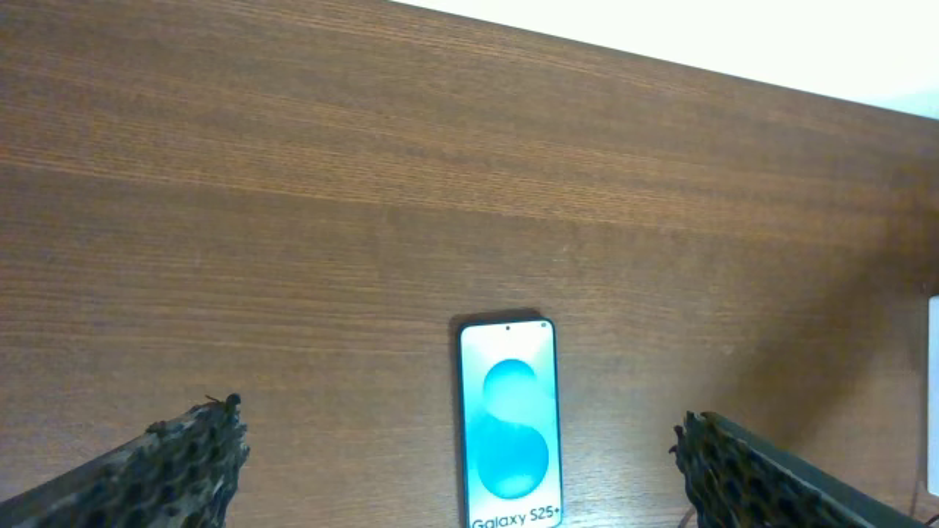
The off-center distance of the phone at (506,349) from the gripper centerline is 27 mm right.
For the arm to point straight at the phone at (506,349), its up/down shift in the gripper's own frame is 137 mm down.
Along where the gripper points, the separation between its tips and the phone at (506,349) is 216 mm.
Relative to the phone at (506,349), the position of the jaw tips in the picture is lower.
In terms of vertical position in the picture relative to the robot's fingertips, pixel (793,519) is further down.
